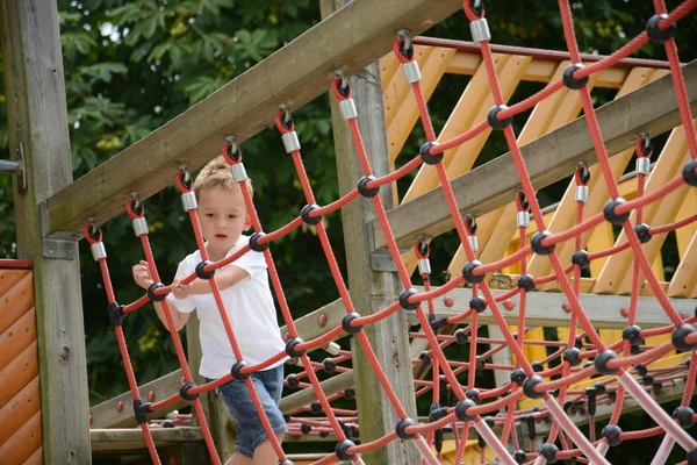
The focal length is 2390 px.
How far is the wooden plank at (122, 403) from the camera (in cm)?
952.3
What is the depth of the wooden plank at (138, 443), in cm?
722.3
